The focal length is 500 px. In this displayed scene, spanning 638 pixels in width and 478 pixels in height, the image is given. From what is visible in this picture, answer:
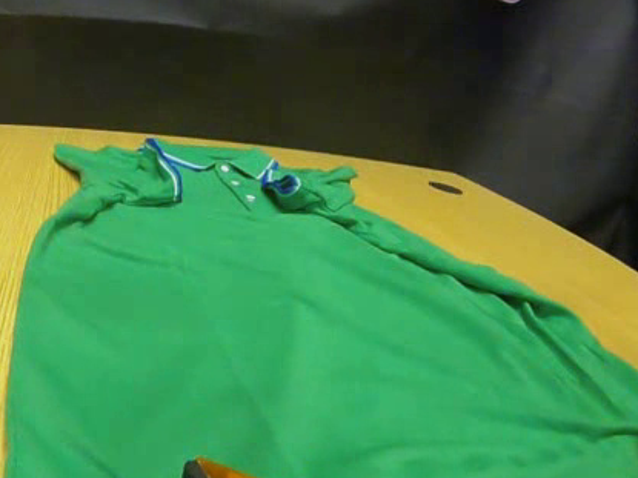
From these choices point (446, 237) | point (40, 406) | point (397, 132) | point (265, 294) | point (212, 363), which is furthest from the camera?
point (397, 132)

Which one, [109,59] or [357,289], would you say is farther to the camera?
[109,59]

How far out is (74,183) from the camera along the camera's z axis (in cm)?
39.0

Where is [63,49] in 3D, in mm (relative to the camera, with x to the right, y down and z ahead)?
(-313, -296, 549)

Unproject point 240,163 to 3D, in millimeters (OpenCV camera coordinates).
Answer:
(-83, -92, 530)

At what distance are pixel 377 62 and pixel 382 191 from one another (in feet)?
0.922

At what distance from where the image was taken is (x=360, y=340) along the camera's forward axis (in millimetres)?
269

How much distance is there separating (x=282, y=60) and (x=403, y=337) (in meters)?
0.537

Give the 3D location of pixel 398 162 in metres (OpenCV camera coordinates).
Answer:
(0.145, -0.141, 0.838)

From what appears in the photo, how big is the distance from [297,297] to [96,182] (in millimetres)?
216

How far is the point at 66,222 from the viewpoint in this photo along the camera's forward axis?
29.7cm

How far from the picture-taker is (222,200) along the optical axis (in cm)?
43.0

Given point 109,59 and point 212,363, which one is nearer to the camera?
point 212,363

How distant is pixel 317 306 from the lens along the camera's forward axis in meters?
0.287

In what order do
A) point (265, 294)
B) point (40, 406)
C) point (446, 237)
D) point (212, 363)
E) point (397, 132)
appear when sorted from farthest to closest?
point (397, 132), point (446, 237), point (265, 294), point (212, 363), point (40, 406)

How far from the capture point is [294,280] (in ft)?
1.023

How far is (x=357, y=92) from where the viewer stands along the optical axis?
0.759m

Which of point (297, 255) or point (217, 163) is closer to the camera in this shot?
point (297, 255)

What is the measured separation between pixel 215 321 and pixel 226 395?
2.29 inches

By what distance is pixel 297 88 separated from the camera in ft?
2.343

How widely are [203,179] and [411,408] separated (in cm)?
33.2

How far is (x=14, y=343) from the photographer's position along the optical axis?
176 mm

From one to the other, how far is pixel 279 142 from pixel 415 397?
574mm
